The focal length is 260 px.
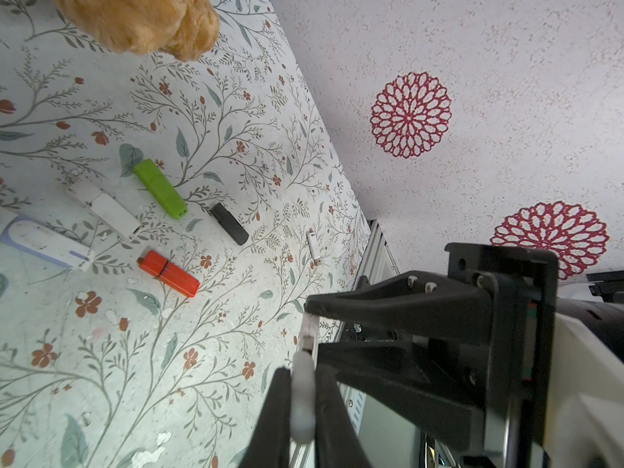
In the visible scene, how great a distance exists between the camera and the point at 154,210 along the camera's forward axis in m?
0.257

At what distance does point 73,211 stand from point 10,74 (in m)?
0.104

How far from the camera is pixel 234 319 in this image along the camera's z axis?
30.2 cm

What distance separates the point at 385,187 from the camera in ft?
2.365

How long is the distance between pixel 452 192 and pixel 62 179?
0.728 meters

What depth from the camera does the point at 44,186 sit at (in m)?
0.195

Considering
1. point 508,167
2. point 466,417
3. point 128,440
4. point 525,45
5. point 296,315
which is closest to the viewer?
point 466,417

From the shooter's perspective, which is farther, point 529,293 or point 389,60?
point 389,60

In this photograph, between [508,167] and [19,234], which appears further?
[508,167]

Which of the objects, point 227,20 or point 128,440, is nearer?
point 128,440

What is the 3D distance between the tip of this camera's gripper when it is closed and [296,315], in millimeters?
302

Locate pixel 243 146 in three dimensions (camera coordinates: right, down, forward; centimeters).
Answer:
(-10.1, -12.0, 38.2)

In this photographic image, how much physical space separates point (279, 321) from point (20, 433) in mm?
241

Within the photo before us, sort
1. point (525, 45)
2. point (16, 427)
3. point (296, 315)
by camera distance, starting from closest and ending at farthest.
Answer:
point (16, 427), point (296, 315), point (525, 45)

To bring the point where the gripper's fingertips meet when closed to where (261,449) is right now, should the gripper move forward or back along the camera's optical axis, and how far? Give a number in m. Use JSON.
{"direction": "back", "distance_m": 0.036}

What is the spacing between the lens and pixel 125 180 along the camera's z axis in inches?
9.56

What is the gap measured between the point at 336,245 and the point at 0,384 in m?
0.451

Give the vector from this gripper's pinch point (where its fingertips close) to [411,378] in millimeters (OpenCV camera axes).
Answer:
(48, 15, 30)

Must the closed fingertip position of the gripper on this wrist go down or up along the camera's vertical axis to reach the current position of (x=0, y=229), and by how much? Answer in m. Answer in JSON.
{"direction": "up", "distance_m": 0.053}

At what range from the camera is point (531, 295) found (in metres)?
0.113

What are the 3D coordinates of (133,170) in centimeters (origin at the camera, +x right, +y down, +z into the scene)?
(-17.0, -5.7, 24.8)

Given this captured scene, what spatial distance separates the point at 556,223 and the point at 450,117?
0.357 meters

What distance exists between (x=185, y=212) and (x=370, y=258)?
471 millimetres

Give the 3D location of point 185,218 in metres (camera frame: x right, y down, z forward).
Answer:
(-0.138, -0.015, 0.283)

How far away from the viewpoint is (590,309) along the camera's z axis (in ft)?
0.441

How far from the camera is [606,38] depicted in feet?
1.500

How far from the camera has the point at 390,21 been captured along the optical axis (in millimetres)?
540
